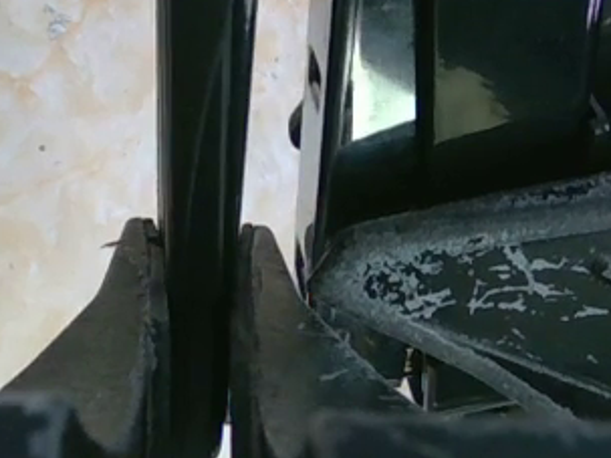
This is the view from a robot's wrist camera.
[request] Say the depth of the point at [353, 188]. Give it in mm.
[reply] around 114 mm
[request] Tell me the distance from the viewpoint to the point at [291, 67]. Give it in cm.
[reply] around 40 cm
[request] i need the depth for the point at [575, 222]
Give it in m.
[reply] around 0.11 m
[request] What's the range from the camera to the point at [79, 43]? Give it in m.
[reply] around 0.30 m
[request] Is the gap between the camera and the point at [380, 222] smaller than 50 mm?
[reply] nope
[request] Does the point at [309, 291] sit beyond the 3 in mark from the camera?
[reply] yep
